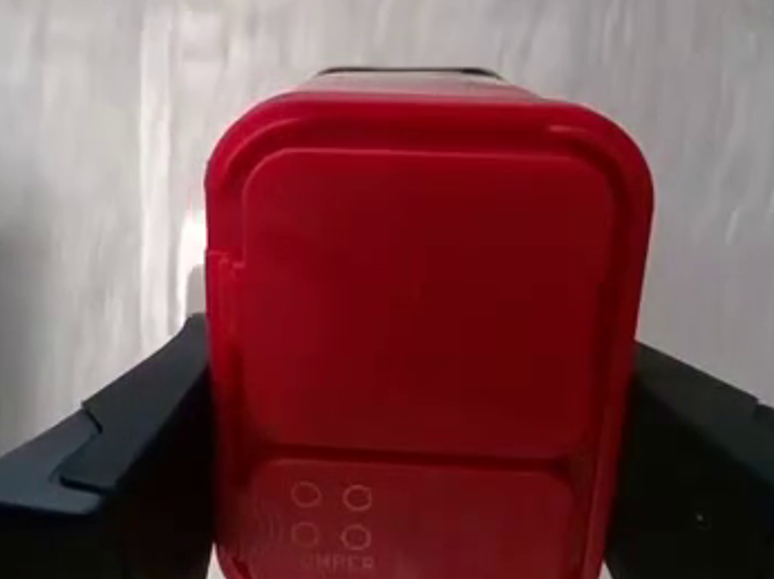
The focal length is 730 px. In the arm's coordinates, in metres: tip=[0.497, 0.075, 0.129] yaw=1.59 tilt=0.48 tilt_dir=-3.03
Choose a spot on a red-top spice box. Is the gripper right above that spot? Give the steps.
Red-top spice box: pixel (428, 343)
Spot straight below the gripper: (391, 353)
Offset right in the image: about 0.003 m
Offset up in the image: about 0.003 m
Image right, in the arm's axes = (cos(yaw), sin(yaw)) = (cos(1.59), sin(1.59)) = (-0.019, 1.000)
Image up, in the arm's axes = (-sin(yaw), cos(yaw)) = (-1.000, -0.019)
Move = offset right * image right + offset up * image up = 0.003 * (-0.019, 1.000) + 0.003 * (-1.000, -0.019) = (-0.003, 0.003) m
New position = tip + move = (0.497, 0.075) + (-0.003, 0.003) = (0.494, 0.078) m
Distance to move = sqrt((-0.003)^2 + 0.003^2) = 0.004 m
Lined up (within 0.02 m)? 0.004 < 0.02, so yes
